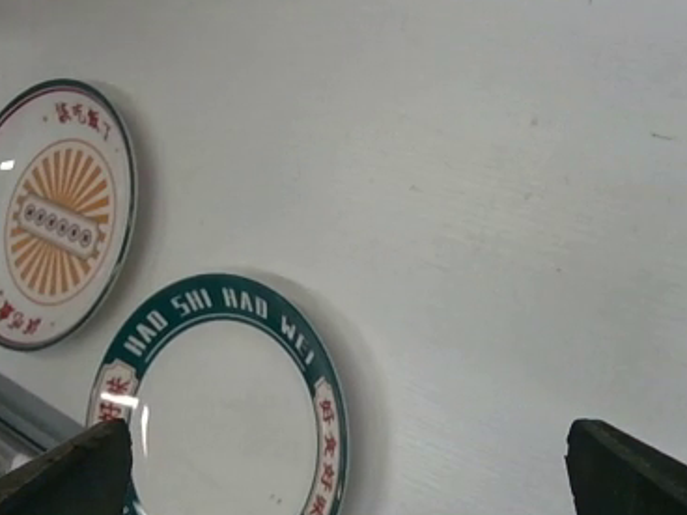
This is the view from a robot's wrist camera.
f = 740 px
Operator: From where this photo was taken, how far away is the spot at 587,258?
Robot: Somewhere near 344 mm.
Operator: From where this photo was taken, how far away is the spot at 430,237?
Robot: Somewhere near 389 mm.
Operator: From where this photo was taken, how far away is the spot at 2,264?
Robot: Somewhere near 569 mm.
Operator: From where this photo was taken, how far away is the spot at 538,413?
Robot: Somewhere near 342 mm.
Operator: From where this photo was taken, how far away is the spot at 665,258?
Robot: Somewhere near 327 mm.
